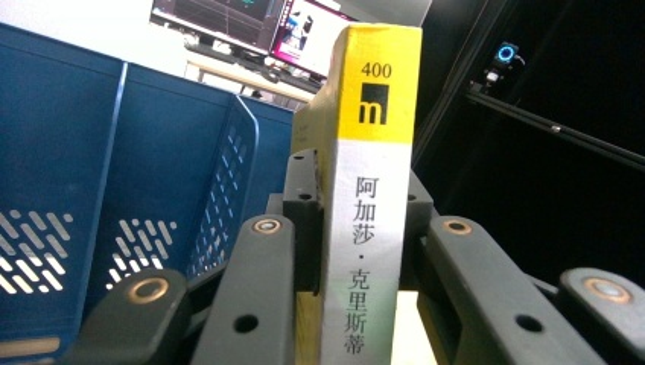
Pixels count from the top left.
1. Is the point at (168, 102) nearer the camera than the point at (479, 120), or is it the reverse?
the point at (168, 102)
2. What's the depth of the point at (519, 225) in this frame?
4.2 feet
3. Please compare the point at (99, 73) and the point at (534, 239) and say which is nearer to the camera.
the point at (99, 73)
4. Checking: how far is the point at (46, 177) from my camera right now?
0.8 feet
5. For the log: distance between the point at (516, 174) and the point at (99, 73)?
4.7 feet
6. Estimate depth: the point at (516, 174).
4.3 feet
